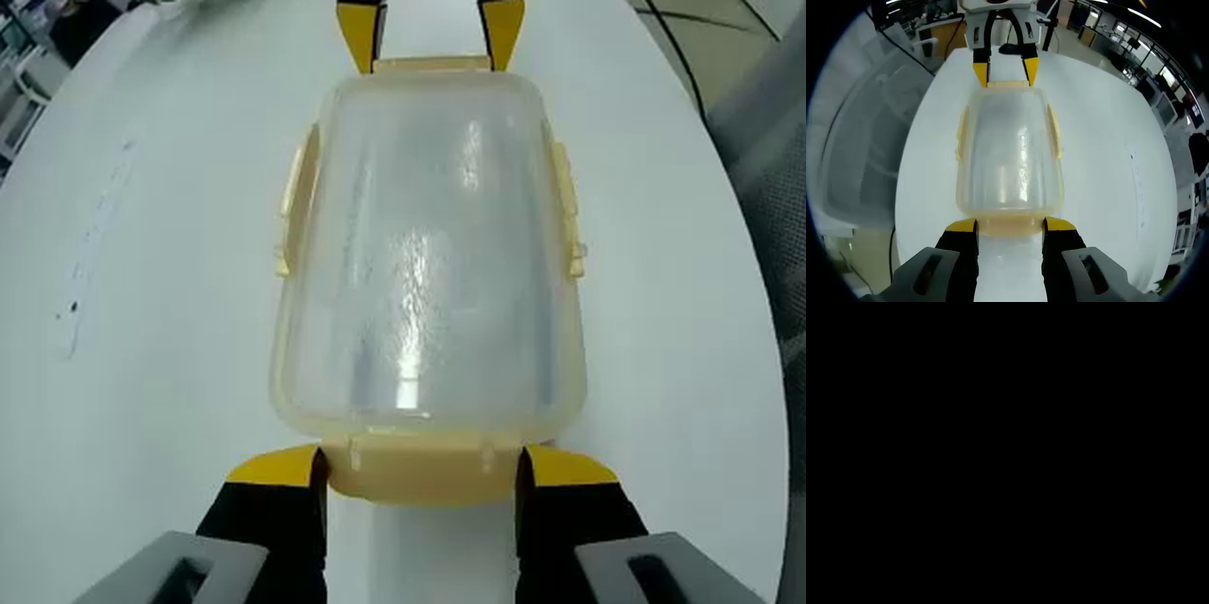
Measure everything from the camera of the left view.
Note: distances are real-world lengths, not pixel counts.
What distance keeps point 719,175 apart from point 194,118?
0.506 m

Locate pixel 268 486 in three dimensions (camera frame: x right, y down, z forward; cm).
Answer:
(-3.3, 4.6, 8.8)

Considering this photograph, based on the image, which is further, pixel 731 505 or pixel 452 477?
pixel 731 505

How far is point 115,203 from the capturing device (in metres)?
0.352

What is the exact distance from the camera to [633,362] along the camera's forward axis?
0.199 metres

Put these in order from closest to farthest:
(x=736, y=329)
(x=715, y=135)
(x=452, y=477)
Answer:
(x=452, y=477)
(x=736, y=329)
(x=715, y=135)

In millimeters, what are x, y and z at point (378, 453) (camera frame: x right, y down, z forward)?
(-8, 45, 114)

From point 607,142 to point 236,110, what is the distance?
1.137ft

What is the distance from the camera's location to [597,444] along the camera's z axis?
0.621ft

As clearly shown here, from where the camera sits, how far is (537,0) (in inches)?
13.16

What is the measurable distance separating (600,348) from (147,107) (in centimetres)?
57.9

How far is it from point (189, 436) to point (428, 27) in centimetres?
42.3

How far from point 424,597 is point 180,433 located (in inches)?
7.45

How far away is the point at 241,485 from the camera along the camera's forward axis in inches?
3.42

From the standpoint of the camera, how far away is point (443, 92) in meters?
0.178

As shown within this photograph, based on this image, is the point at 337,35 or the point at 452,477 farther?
the point at 337,35

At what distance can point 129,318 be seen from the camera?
28.7cm

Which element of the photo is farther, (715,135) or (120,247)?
(120,247)

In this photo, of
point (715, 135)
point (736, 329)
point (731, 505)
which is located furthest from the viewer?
point (715, 135)

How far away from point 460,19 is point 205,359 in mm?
393

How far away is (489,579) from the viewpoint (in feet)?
0.572

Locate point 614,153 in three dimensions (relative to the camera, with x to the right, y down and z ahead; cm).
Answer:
(15.2, -10.6, 24.8)

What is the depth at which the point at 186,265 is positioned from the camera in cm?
29.1
